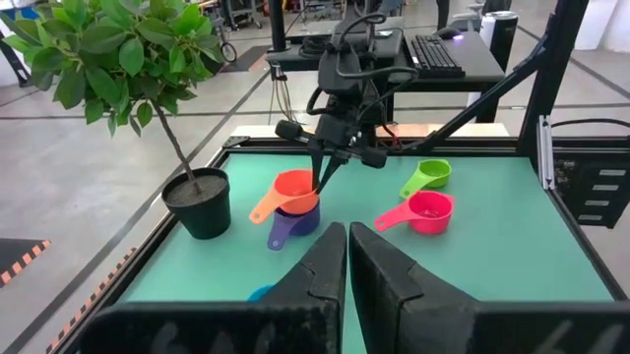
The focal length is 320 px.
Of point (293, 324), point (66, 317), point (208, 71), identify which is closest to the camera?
point (293, 324)

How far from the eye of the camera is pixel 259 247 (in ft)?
1.874

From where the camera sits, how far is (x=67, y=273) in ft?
5.764

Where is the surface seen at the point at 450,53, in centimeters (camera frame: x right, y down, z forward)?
(46.2, -44.2, 110.5)

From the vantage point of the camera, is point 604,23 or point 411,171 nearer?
point 411,171

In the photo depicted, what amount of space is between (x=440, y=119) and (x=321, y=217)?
226.3 centimetres

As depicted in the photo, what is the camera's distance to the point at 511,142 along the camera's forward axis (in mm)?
744

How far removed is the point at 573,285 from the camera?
0.450 metres

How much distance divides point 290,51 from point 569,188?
3.036ft

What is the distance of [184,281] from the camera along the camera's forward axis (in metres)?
0.523

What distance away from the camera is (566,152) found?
0.685 meters

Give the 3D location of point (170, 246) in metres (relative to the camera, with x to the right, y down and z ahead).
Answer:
(-0.274, 0.123, 0.593)

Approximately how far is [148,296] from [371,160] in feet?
1.369

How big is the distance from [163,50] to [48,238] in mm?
2311

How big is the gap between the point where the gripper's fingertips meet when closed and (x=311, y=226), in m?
0.475

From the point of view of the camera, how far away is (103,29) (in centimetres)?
33.9

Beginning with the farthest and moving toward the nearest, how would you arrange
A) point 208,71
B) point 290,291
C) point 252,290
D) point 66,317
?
1. point 66,317
2. point 252,290
3. point 208,71
4. point 290,291

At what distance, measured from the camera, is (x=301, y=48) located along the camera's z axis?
1.125 meters

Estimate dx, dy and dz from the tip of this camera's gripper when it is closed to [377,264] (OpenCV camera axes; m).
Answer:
(0.004, 0.000, -0.036)

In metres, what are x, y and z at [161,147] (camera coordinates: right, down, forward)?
(-1.423, -0.304, 2.898)

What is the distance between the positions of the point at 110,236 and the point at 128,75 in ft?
6.473

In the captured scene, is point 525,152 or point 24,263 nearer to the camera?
point 525,152

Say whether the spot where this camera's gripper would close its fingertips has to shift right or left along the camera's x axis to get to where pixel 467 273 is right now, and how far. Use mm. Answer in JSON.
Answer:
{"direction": "right", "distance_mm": 217}

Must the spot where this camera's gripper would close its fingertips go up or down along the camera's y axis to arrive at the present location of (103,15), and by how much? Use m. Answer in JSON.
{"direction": "up", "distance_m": 0.201}

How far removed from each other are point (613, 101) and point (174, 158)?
3797mm

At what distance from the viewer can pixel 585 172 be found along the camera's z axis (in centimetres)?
69.8
